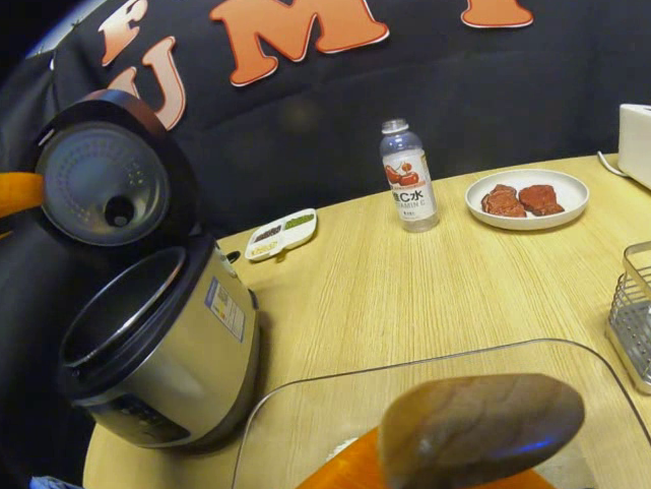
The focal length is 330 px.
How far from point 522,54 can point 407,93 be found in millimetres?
275

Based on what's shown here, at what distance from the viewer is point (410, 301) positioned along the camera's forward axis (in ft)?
1.207

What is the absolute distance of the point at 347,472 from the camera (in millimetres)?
87

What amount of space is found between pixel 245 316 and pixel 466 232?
1.097ft

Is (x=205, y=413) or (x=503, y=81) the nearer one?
(x=205, y=413)

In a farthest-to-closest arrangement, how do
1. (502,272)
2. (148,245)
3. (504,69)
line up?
(504,69), (148,245), (502,272)

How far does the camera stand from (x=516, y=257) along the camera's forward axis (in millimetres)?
356

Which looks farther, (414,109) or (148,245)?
(414,109)

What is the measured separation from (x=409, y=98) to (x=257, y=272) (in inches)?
19.97

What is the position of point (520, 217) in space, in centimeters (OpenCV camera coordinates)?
(27.3, -5.1, 40.7)

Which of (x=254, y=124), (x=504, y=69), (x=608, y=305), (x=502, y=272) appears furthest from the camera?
(x=254, y=124)

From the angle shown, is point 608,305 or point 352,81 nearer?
point 608,305

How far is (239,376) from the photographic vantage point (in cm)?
28.4

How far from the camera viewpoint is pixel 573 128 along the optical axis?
55.1 cm

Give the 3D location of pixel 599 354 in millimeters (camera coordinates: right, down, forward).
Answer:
(228, 105, 191)

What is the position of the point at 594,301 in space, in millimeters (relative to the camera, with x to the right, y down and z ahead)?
(265, 60, 242)

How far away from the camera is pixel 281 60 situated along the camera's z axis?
24.30 inches

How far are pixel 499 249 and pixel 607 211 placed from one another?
0.205 m

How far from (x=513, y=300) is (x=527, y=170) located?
34.8cm

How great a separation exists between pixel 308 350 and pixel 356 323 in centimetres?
6.8

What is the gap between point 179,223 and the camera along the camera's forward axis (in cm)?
37.8

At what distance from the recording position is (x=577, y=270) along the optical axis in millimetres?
289

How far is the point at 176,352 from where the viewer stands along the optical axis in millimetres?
240
